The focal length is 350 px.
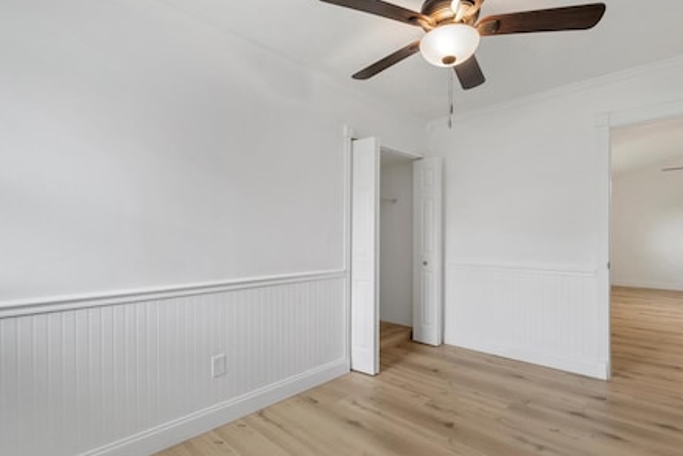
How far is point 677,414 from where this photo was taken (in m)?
2.30

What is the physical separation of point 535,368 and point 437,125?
273 cm

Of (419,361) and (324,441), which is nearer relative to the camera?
(324,441)

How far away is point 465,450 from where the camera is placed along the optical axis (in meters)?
1.98

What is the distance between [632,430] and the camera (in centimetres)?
214

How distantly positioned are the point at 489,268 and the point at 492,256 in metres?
0.14

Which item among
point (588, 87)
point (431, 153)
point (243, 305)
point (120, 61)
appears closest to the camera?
point (120, 61)

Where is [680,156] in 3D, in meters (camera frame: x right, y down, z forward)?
(7.33, -1.54, 7.24)

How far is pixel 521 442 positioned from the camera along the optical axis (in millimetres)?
2041

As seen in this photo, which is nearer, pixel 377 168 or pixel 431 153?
pixel 377 168

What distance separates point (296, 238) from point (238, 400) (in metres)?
1.20

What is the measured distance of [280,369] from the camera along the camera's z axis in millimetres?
2688

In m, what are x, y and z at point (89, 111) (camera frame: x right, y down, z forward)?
(-1.29, -0.60, 1.89)

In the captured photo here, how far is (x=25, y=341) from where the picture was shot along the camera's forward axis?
1.71 m

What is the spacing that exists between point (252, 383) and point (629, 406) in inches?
106

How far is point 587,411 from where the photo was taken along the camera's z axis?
93.7 inches

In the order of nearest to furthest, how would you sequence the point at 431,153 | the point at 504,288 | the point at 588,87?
the point at 588,87
the point at 504,288
the point at 431,153

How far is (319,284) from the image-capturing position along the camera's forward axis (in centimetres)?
298

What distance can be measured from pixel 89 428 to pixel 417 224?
3.29m

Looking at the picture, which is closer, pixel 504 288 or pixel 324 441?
pixel 324 441

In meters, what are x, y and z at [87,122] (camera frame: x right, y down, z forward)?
(-1.29, -0.54, 1.88)

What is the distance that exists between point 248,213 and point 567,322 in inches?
115

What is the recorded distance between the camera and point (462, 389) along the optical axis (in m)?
2.75
